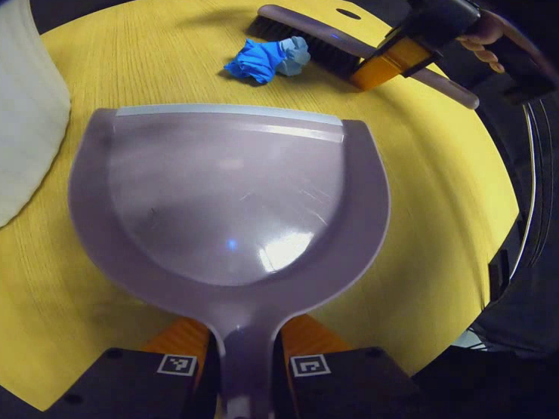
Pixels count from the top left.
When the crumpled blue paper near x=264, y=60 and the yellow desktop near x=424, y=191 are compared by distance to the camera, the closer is the crumpled blue paper.
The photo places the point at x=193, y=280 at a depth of 13.6 centimetres.
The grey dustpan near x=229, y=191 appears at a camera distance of 15.8 centimetres.
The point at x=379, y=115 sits 22.6 centimetres from the camera.
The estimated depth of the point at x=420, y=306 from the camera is 19.1 centimetres.
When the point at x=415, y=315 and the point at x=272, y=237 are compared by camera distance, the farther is the point at x=415, y=315.
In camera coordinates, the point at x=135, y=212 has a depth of 13.9 centimetres.
